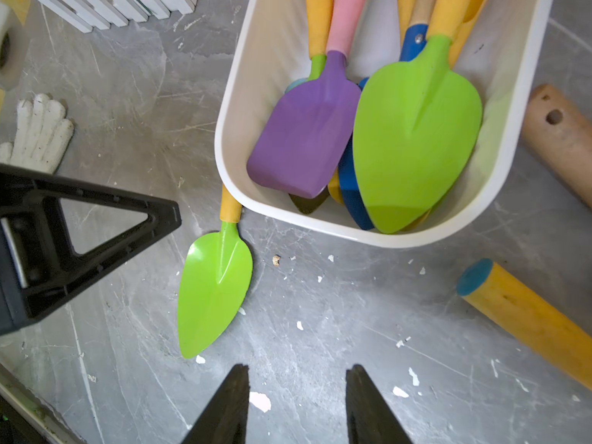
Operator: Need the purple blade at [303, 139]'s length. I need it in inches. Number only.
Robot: 4.0
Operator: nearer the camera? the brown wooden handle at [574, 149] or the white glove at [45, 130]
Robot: brown wooden handle
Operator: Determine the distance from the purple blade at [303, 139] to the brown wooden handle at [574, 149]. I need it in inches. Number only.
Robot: 5.8
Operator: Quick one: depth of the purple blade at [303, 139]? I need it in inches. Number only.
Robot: 7.3
